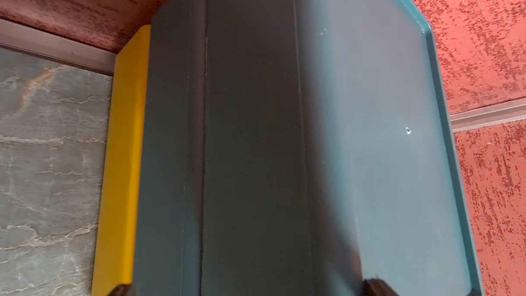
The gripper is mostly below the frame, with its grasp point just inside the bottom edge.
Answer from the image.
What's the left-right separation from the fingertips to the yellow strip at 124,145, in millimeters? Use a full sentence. Seen from the wrist camera, the yellow strip at 124,145 is offset from the fingertips by 95 millimeters to the left.
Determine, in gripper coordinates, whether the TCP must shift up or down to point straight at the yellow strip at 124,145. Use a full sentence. In the gripper's frame, the vertical direction toward the yellow strip at 124,145 is down.
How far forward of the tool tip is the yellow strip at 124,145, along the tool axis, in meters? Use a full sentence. Along the tool axis, the yellow strip at 124,145 sits beyond the tool tip by 0.131 meters.
